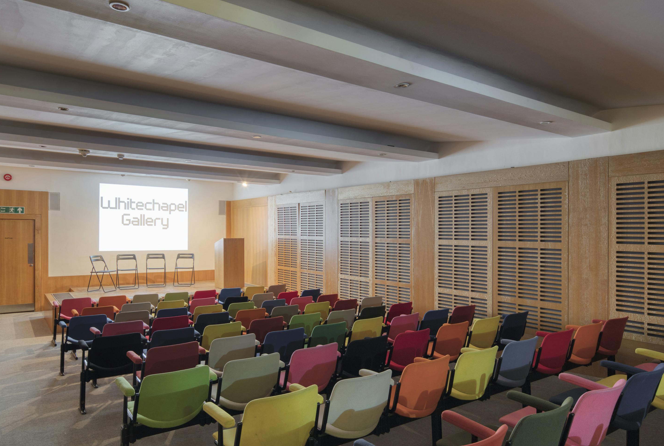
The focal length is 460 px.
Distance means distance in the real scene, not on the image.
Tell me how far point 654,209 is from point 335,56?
14.9 feet

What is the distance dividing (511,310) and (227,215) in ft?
32.3

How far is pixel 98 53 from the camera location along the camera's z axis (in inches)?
146

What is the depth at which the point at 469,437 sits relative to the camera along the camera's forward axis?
2.98m

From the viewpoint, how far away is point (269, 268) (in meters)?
12.6

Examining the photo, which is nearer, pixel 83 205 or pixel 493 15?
pixel 493 15

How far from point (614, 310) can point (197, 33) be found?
5.75m

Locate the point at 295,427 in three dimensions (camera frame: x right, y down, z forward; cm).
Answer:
(-21, 117, 259)

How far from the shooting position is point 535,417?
2.28 meters

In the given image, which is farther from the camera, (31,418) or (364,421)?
(31,418)

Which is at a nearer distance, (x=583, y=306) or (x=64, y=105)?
(x=64, y=105)

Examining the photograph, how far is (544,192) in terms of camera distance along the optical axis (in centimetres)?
664

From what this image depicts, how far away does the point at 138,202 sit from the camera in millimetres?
12881

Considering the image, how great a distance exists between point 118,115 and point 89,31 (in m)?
1.75

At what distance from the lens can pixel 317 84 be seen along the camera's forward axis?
4.54 metres

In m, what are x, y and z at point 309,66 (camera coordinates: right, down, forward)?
(-0.17, -1.17, 3.45)

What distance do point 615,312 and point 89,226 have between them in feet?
38.9

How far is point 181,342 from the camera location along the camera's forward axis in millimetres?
4531

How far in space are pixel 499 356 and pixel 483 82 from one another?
7.98 feet

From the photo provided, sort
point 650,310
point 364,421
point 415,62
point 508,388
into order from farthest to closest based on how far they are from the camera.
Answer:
1. point 650,310
2. point 508,388
3. point 415,62
4. point 364,421

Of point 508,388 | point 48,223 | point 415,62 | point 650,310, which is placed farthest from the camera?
point 48,223

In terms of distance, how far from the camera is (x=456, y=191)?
306 inches

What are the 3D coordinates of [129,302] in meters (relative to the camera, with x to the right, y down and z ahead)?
(-3.49, 1.37, 7.64)
